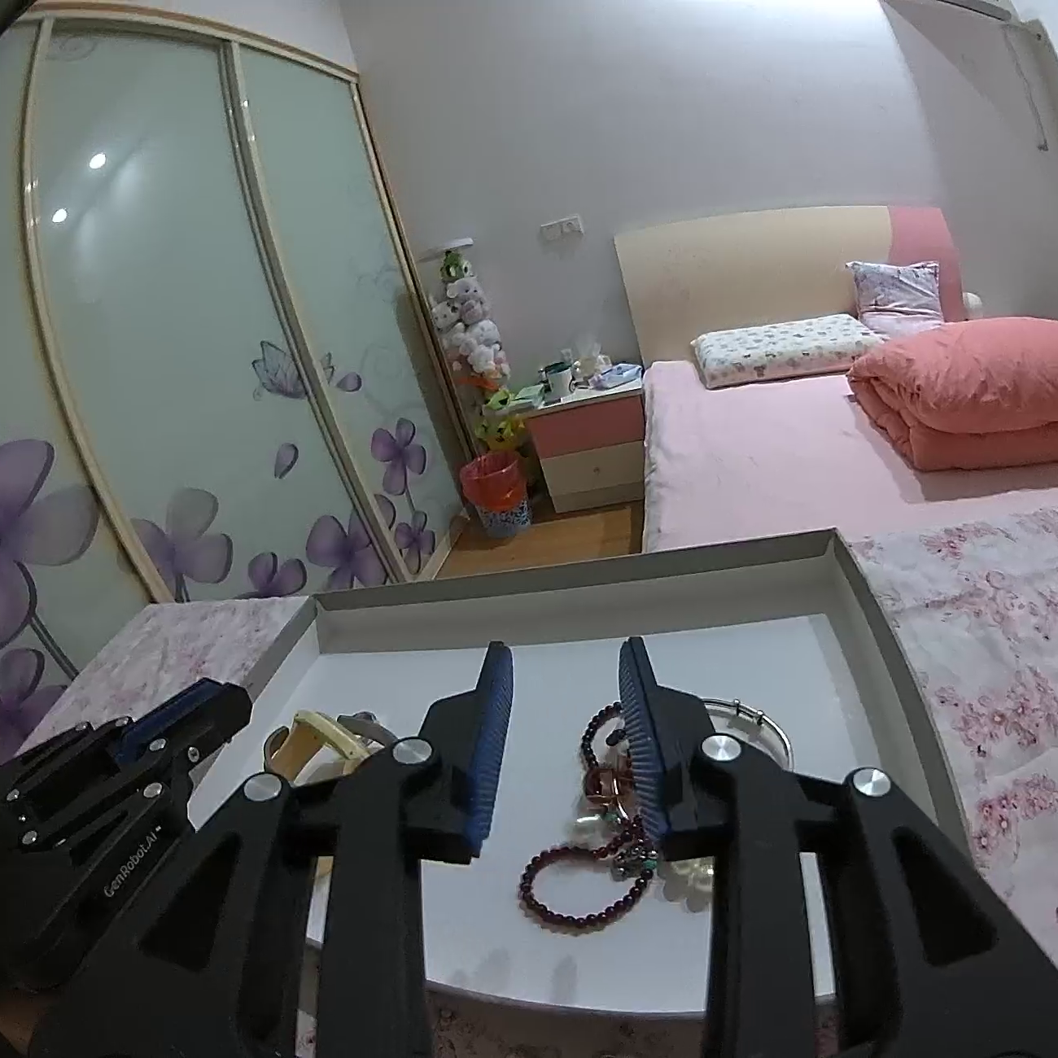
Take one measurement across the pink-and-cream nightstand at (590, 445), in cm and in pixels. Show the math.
True size ≈ 46.4 cm
Endpoints: (581, 389), (601, 506)
Size in the image = √((601 - 581)² + (506 - 389)²) = 119 px
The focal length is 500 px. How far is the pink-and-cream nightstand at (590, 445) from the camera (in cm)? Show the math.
Distance from the camera = focal length · true size / size in the image = 500 · 46.4 / 119 = 195.0 cm
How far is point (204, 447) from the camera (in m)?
0.955
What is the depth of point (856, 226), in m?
1.466
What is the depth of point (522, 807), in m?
0.176
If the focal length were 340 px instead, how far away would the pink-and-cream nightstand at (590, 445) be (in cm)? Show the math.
Distance from the camera = focal length · true size / size in the image = 340 · 46.4 / 119 = 132.6 cm
